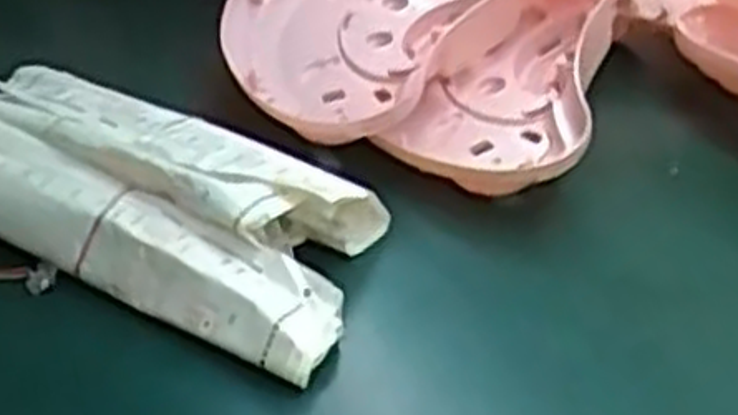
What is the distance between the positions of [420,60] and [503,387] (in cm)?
31.2

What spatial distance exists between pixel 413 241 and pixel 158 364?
0.652 ft

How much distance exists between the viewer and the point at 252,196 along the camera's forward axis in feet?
2.190

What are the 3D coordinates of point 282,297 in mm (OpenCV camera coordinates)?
(-47, 50, 644)

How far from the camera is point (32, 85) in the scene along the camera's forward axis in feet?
2.572

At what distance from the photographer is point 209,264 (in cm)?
64.9

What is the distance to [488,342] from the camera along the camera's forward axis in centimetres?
65.5

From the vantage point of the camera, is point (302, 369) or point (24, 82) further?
point (24, 82)

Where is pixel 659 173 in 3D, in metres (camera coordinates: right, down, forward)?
(0.205, -0.025, 0.855)

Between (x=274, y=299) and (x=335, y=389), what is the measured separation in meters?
0.061

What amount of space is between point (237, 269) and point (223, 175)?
0.074 m

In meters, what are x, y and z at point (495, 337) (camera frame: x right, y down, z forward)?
(0.069, 0.072, 0.662)

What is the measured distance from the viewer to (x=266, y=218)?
26.39 inches

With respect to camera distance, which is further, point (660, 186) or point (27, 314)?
point (660, 186)

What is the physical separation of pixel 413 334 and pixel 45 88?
31.3cm

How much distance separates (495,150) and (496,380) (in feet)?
0.758

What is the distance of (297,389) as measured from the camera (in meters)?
0.613

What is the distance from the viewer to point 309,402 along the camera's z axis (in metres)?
0.607

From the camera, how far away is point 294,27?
0.900 meters

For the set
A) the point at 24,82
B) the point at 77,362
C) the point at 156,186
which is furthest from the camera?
the point at 24,82

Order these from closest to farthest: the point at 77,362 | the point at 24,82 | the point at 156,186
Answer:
the point at 77,362
the point at 156,186
the point at 24,82

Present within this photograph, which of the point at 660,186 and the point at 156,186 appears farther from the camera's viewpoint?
the point at 660,186

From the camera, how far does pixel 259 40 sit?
0.872 metres
